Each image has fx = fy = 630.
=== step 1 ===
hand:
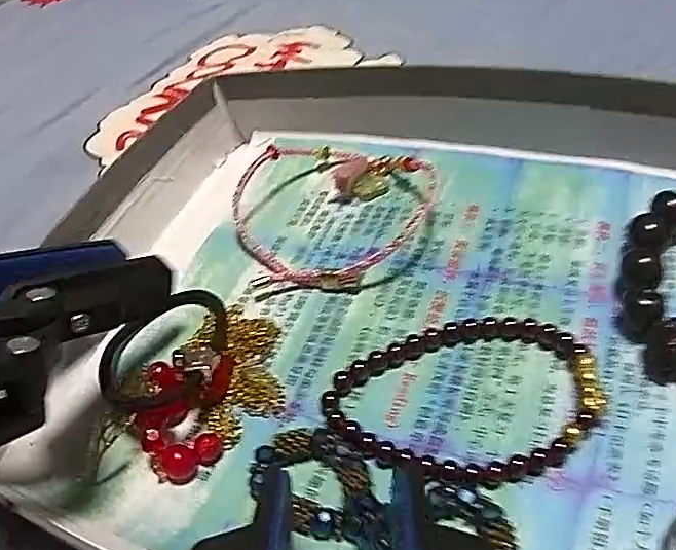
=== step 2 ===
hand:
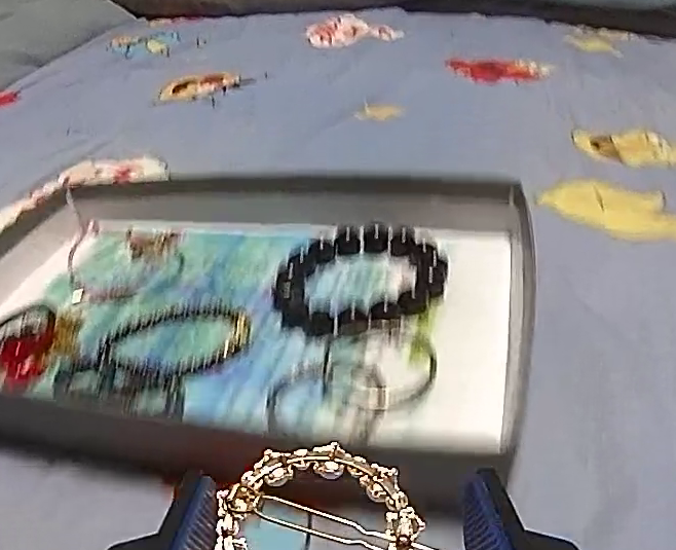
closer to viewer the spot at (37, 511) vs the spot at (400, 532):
spot at (400, 532)
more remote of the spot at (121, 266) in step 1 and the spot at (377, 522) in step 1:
spot at (121, 266) in step 1
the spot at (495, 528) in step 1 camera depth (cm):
13.3
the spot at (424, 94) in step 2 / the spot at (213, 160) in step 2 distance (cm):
24.1
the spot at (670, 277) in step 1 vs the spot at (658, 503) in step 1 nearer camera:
spot at (658, 503) in step 1
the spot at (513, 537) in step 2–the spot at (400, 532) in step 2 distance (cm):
3.5
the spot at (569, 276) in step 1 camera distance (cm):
18.5
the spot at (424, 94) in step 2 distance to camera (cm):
61.8
